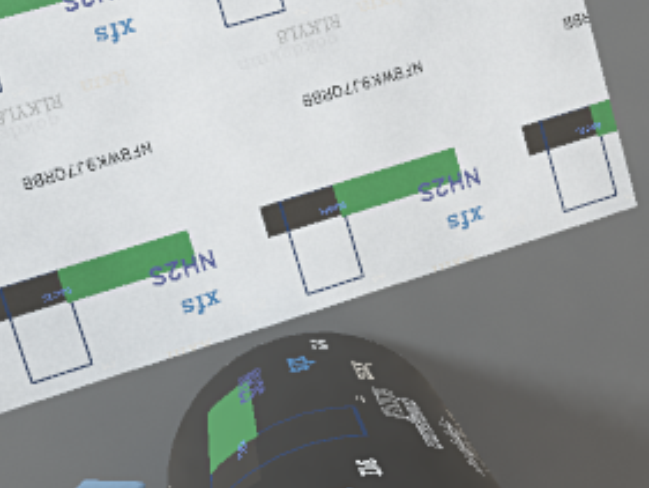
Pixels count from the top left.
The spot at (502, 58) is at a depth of 286 millimeters.
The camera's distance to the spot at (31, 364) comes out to 286 millimeters.
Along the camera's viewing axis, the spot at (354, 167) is 286 millimeters out.
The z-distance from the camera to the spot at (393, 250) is 291 millimeters.
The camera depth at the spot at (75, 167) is 280 millimeters.
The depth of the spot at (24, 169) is 279 millimeters.
